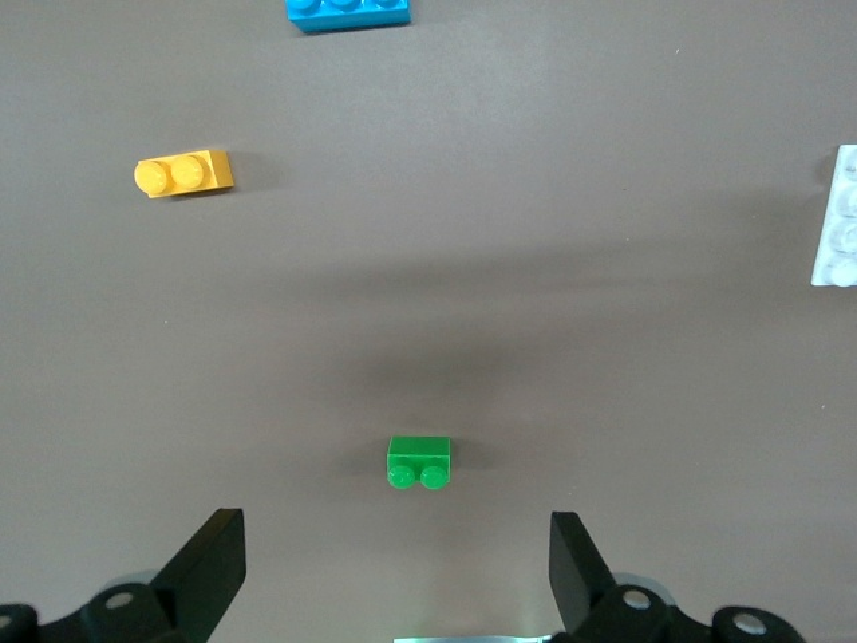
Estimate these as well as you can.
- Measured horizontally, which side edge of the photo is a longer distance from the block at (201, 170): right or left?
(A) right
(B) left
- A
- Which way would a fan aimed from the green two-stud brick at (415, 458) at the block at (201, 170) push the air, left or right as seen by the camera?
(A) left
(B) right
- A
